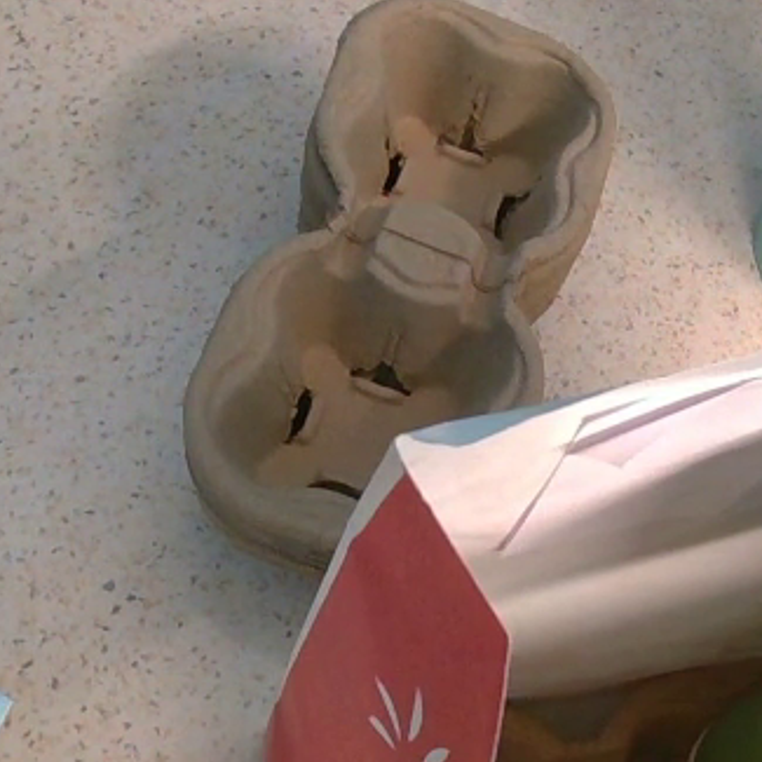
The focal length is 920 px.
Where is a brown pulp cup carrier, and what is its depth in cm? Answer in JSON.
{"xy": [460, 137], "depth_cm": 36.2}
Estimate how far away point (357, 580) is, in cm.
11.7
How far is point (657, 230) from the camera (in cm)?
45.2
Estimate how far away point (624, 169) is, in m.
0.46
